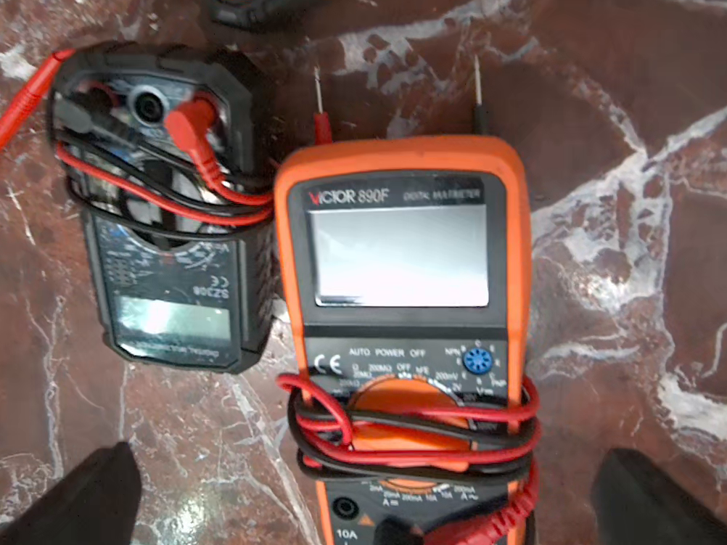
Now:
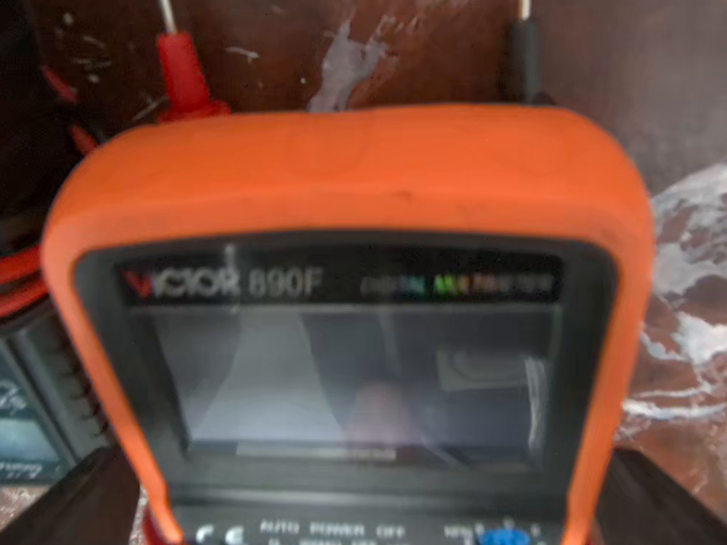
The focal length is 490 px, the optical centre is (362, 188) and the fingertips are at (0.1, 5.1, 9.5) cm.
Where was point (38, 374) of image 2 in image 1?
[242, 273]
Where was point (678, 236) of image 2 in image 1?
[581, 222]
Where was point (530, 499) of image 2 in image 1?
[488, 329]
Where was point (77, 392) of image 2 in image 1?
[259, 283]
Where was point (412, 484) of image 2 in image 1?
[428, 319]
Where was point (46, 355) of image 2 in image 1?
[248, 260]
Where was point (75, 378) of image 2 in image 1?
[257, 279]
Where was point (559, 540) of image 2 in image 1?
[506, 357]
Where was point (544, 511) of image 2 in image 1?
[496, 335]
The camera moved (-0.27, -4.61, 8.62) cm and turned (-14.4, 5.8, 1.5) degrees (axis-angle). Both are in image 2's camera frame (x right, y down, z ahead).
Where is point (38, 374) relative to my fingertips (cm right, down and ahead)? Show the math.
Same point in image 1: (242, 273)
Lens distortion: small
Without the rotation = (242, 273) rotated by (14.4, -5.8, -1.5) degrees = (190, 153)
Parallax in y = 153 - 374 = -221 px
Pixels from centre = 153 - 188 = -35 px
Depth = (focal length × move down - pixels from centre × move ahead) / parallax = (490 × (-4.61) - (-35) × 8.62) / (-221) = (-2258.9 - (-301.7)) / (-221) = -1957.2 / (-221) = 8.9 cm
Right of the camera ≈ -5.9 cm
Down from the camera ≈ 3.1 cm
Offset = (right, down, depth) - fingertips = (-5.9, 3.1, 8.9) - (0.1, 5.1, 9.5) = (-6.0, -2.0, -0.6) cm
Would closing now pinch that exact spot? no
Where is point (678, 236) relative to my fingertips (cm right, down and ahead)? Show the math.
Same point in image 1: (581, 222)
Lens distortion: small
Without the rotation = (581, 222) rotated by (14.4, -5.8, -1.5) degrees = (526, 94)
Parallax in x = 526 - 678 = -152 px
Pixels from centre = 526 - 362 = 164 px
Depth = (focal length × move right - pixels from centre × move ahead) / parallax = (490 × (-0.27) - 164 × 8.62) / (-152) = (-132.3 - 1413.68) / (-152) = -1545.98 / (-152) = 10.2 cm
Right of the camera = (x - centre x) × depth / focal length = (678 - 362) × 10.2 / 490 = 6.6 cm
Down from the camera = (y - centre y) × depth / focal length = (236 - 188) × 10.2 / 490 = 1.0 cm
Offset = (right, down, depth) - fingertips = (6.6, 1.0, 10.2) - (0.1, 5.1, 9.5) = (6.5, -4.1, 0.7) cm
Would closing now pinch that exact spot? no
